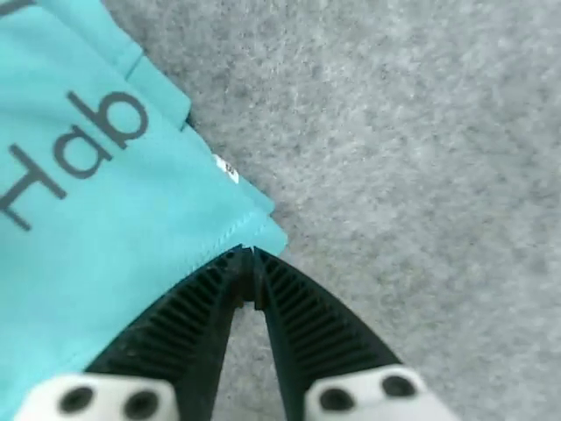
I want to know how far the point at 96,241 is from the camera. (in mm)
125 millimetres
Work out how far the point at 247,236 is from the camera's viewpoint. (in mm)
135 millimetres
Work out how far the point at 25,310 is from the camera's viewpoint. (in mm)
127 millimetres
I want to know how far the point at 109,200 is from the camera. (in mm)
122 millimetres
Along the viewing direction, how far away is the point at 261,92, in mm?
130 millimetres
How much is the distance from the point at 129,225 to the point at 274,105, in mm?
61 millimetres
I need the actual distance from the point at 25,310 to the point at 261,92, not the on-screen one. (in mm)
103 millimetres
